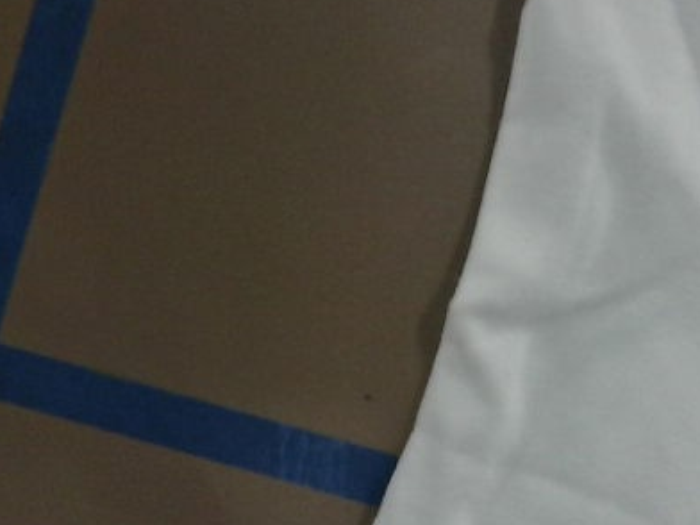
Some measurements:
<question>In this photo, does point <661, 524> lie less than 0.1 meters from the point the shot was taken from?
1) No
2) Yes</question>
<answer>1</answer>
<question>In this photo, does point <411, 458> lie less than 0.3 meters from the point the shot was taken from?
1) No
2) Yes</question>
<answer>2</answer>
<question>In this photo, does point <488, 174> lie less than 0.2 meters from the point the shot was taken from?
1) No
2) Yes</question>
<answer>2</answer>
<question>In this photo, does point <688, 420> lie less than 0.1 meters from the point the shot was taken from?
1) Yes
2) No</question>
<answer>2</answer>
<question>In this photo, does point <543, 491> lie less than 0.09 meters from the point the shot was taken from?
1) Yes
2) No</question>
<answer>2</answer>
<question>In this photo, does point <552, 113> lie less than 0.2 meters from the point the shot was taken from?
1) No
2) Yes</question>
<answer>2</answer>
